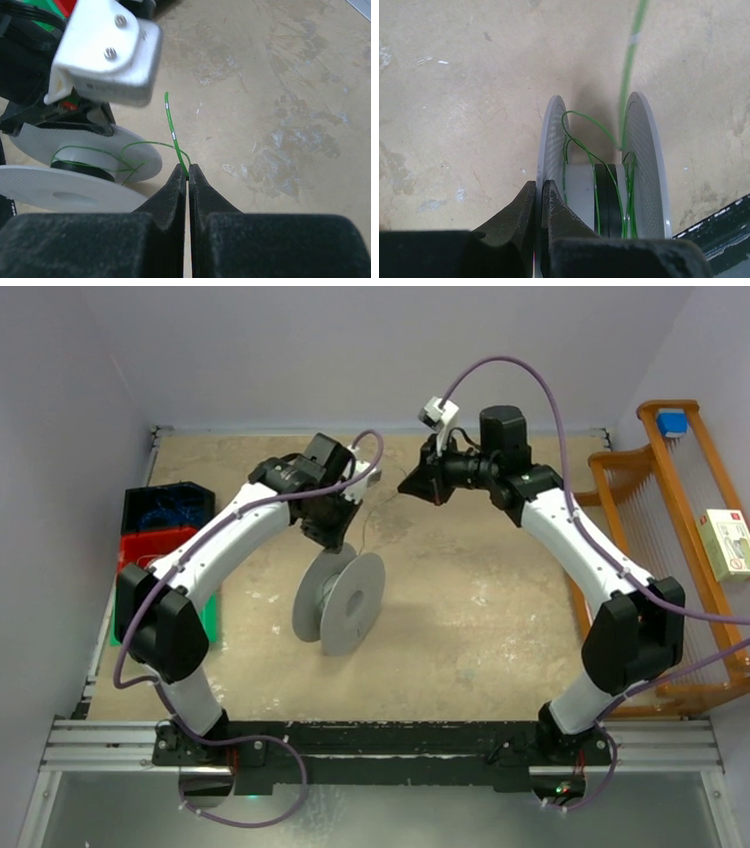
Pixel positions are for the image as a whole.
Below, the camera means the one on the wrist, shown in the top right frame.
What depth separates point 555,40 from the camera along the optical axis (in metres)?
0.26

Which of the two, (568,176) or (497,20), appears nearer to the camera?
(568,176)

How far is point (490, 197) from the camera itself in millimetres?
321

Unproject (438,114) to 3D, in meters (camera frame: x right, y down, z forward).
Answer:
(-0.139, -0.027, 0.275)

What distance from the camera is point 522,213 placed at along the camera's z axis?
3.62 inches

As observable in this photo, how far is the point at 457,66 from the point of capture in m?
0.26

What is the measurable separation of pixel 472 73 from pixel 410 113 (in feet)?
0.27

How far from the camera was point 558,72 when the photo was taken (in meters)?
0.27

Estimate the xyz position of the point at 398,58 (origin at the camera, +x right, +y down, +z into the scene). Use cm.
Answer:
(-16.9, -8.2, 24.9)

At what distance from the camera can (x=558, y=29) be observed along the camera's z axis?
10.17 inches

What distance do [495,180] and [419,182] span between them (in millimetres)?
94

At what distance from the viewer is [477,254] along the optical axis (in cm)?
3.6

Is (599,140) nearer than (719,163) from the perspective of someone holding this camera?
Yes

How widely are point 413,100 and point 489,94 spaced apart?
8.2cm

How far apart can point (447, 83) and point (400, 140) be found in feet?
0.29

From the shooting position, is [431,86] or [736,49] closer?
[431,86]

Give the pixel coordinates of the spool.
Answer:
[643,163]

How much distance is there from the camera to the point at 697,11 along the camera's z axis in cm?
26.9
